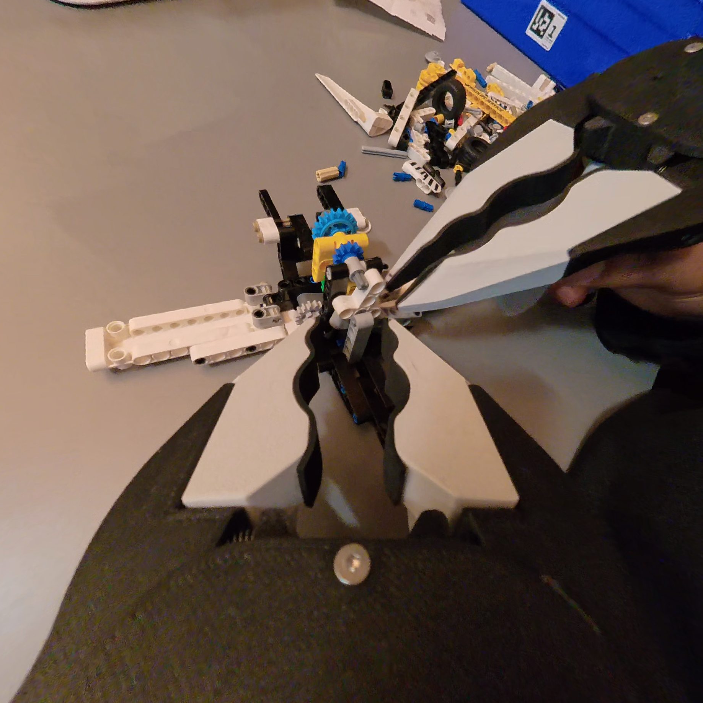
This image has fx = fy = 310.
In this image, the depth of the spot at column 167, row 84 is roughly 0.240 m.
Between the spot at column 287, row 7 and the spot at column 585, row 356, the one more in the foreground is the spot at column 585, row 356.
The camera is separated from the spot at column 535, row 6 by 0.365 m.
Looking through the camera, the spot at column 421, row 20 is about 0.357 m away.
Looking through the camera, the spot at column 681, row 81 is about 0.116 m away.
Along the camera's viewing axis, the spot at column 37, row 155 is 0.191 m out.
